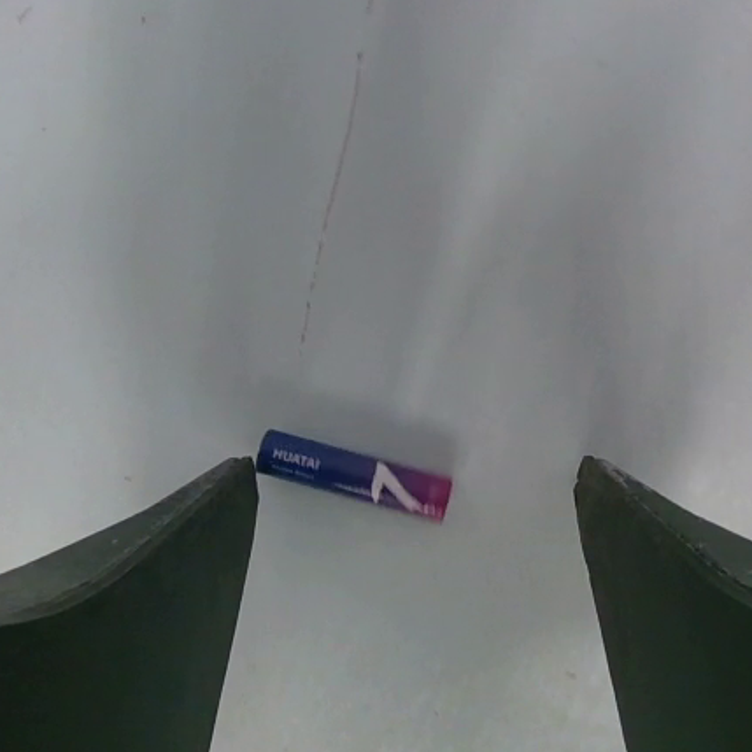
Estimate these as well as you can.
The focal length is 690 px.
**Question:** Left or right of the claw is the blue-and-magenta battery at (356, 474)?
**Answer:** Should be left.

